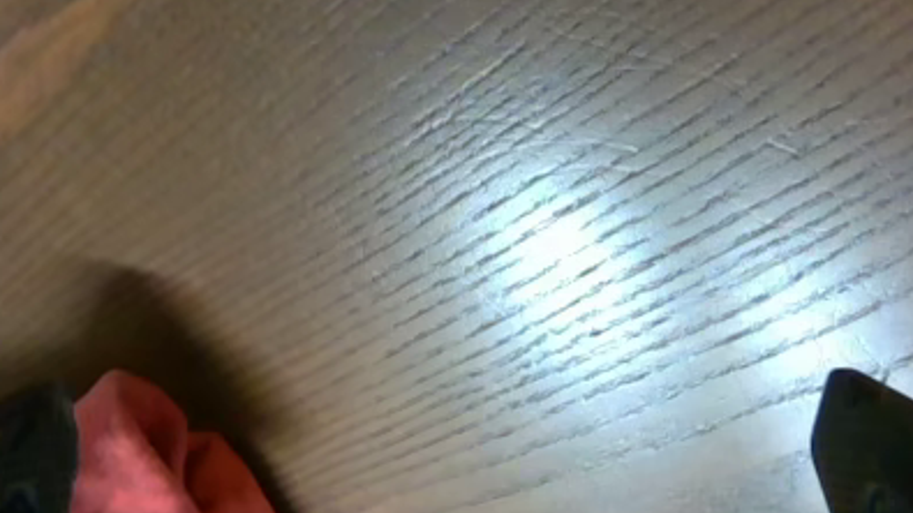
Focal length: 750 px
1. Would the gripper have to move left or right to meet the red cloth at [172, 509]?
Pretty sure it's left.
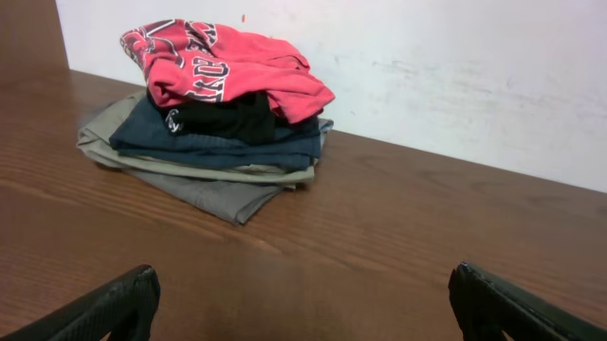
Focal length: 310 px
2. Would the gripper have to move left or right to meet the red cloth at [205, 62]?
Pretty sure it's left.
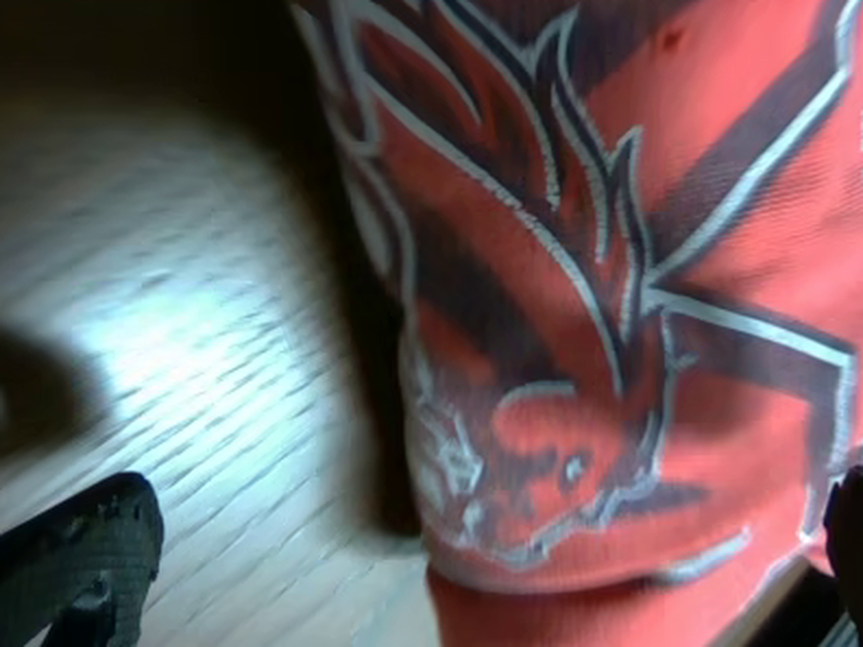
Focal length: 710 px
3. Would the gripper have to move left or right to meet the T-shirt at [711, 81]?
Pretty sure it's right.
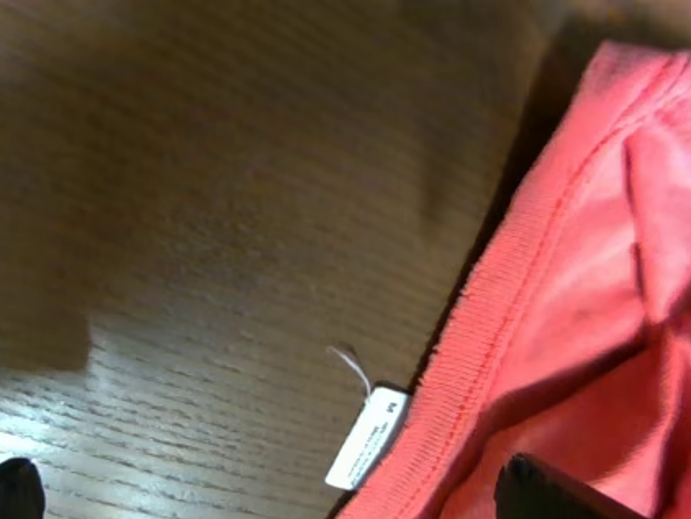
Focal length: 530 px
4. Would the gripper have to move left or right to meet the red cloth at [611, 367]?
Pretty sure it's right.
